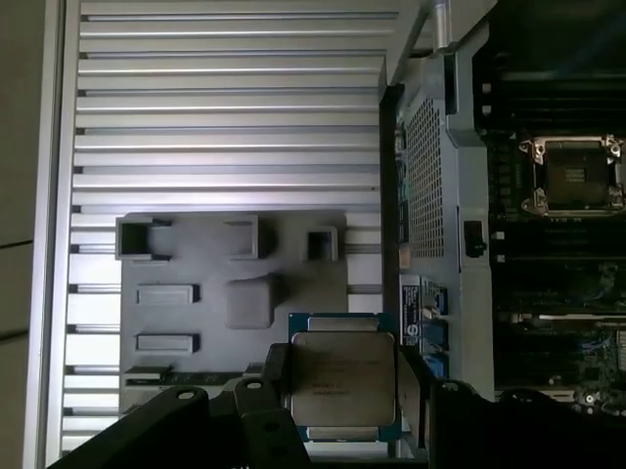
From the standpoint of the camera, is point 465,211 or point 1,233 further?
point 1,233

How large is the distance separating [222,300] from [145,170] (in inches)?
6.02

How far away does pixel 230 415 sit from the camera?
0.102 meters

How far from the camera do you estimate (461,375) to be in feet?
0.670

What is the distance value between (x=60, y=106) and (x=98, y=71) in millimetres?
54

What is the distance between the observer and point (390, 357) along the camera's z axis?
0.523 ft

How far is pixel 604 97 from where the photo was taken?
35.8cm

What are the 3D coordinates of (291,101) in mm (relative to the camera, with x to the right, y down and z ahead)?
(-22, -139, 388)

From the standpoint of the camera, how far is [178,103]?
39.1cm

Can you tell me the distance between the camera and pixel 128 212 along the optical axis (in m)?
0.385

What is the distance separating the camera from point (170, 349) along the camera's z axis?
1.181ft

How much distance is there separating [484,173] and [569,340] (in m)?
0.235

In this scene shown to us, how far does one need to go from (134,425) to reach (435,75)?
22.8 cm

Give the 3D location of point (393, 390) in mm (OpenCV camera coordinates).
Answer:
(33, 62, 159)

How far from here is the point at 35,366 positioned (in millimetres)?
375

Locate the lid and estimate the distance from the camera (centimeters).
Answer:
[341, 376], 15.9 centimeters

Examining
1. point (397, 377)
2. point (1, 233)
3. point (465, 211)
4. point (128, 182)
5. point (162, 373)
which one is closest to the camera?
point (397, 377)

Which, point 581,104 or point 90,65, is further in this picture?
point 90,65
